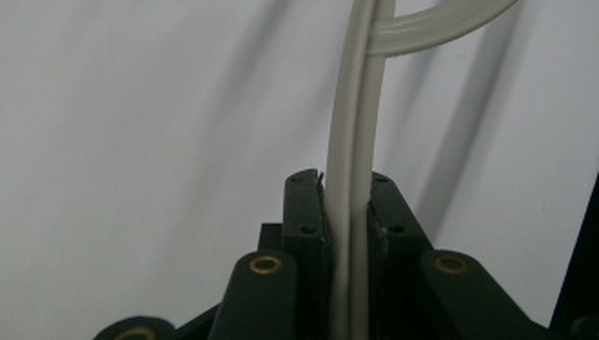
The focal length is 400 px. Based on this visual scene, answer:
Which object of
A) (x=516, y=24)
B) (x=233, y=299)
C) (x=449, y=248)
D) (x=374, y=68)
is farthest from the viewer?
(x=516, y=24)

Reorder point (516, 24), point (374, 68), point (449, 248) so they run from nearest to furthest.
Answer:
1. point (374, 68)
2. point (449, 248)
3. point (516, 24)

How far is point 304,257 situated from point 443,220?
10.8cm

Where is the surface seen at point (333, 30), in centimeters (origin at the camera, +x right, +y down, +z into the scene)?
(1.7, -6.9, 19.7)

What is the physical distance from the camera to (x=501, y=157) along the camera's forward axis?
17.2 cm

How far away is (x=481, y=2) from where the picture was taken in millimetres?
88

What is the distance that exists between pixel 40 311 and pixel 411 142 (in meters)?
0.185

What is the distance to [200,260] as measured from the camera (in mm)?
174

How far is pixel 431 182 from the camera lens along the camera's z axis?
0.173m

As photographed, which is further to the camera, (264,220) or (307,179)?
(264,220)

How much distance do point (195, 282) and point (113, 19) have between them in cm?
14.7

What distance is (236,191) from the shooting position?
0.181 m

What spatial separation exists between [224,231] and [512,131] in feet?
0.446

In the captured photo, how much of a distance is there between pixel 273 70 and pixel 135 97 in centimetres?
7.1

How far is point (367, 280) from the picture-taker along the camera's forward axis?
0.278ft

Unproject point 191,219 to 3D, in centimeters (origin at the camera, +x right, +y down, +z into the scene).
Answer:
(-5.0, 2.3, 18.0)

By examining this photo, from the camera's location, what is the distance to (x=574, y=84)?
17.7 centimetres

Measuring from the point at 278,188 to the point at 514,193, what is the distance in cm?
10.2

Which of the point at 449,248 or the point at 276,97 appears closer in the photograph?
the point at 449,248

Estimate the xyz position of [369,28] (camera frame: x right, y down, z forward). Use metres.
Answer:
(0.016, -0.033, 0.092)

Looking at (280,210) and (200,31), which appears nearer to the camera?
(280,210)

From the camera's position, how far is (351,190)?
0.303 feet

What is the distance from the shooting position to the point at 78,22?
8.41 inches
